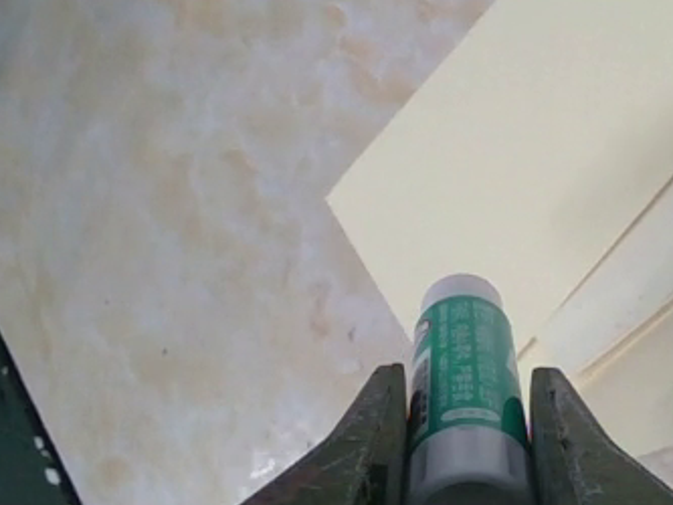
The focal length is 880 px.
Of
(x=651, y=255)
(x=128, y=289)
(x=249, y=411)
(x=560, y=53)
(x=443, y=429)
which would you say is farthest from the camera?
(x=128, y=289)

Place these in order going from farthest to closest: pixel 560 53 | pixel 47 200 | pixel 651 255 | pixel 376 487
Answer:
1. pixel 47 200
2. pixel 560 53
3. pixel 651 255
4. pixel 376 487

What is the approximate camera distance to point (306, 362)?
1.070ft

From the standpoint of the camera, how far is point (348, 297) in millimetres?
312

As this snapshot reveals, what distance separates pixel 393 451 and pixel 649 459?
0.498 ft

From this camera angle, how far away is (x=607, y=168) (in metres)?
0.241

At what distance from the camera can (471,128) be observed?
10.81 inches

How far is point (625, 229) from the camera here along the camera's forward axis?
0.236 meters

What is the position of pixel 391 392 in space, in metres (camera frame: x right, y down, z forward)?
(0.008, 0.021, 0.129)

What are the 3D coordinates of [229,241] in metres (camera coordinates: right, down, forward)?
(-0.040, -0.004, 0.357)

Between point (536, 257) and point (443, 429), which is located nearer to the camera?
point (443, 429)

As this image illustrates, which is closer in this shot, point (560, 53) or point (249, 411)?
point (560, 53)

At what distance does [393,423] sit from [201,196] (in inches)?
10.39

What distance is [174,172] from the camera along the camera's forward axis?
381 millimetres

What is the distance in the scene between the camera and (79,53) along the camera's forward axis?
43.2 cm

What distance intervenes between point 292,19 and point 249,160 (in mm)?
56

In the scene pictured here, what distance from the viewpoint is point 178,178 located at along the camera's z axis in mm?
379

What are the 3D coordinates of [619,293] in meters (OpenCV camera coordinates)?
(0.080, 0.012, 0.237)

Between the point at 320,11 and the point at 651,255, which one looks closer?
the point at 651,255

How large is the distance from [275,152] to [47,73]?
0.541 ft

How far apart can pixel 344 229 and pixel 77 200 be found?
6.64 inches

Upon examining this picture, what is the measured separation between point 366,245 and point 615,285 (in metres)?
0.095

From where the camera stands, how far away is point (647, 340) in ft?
0.761
